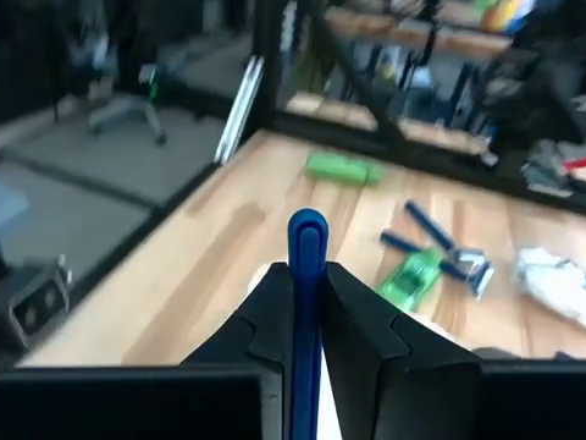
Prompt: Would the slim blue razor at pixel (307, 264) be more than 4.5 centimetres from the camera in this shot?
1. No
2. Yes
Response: 2. Yes

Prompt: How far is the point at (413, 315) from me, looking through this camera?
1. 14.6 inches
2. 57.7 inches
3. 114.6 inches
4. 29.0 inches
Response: 1. 14.6 inches

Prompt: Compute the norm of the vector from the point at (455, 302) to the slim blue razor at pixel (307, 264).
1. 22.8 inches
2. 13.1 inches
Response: 2. 13.1 inches

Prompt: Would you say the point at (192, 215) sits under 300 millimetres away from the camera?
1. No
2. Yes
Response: 1. No

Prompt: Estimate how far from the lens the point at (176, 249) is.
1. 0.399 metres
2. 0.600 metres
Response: 1. 0.399 metres

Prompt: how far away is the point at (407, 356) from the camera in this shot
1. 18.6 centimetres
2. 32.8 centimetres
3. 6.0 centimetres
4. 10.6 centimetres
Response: 3. 6.0 centimetres

